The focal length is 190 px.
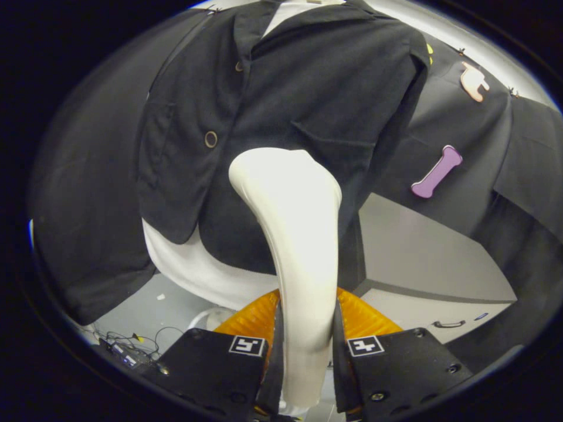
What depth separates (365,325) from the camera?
7.8cm

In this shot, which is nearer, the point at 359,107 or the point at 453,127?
the point at 359,107

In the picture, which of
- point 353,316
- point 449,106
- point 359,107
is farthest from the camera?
point 449,106

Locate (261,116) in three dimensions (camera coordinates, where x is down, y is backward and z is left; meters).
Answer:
(-0.109, -0.173, 0.023)

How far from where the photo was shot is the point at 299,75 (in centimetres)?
14.9

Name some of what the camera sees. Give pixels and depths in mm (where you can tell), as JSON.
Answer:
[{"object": "black jacket", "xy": [282, 105], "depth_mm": 166}, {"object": "white garment steamer", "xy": [297, 234]}, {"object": "white undershirt", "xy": [194, 269]}]

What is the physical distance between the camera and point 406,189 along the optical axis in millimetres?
618

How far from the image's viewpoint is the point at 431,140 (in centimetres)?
49.3

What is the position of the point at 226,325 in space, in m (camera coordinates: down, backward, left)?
(0.070, -0.084, 0.033)

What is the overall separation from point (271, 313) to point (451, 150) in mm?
832

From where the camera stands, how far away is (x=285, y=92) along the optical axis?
15.9 cm

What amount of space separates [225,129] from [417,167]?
2.223 feet

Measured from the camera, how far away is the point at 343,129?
0.175 meters

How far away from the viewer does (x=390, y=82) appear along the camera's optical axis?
14.1 cm

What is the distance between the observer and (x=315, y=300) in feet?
0.337

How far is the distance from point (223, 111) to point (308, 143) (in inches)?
4.09

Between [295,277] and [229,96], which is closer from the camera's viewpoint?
[295,277]

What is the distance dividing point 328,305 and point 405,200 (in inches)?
28.33
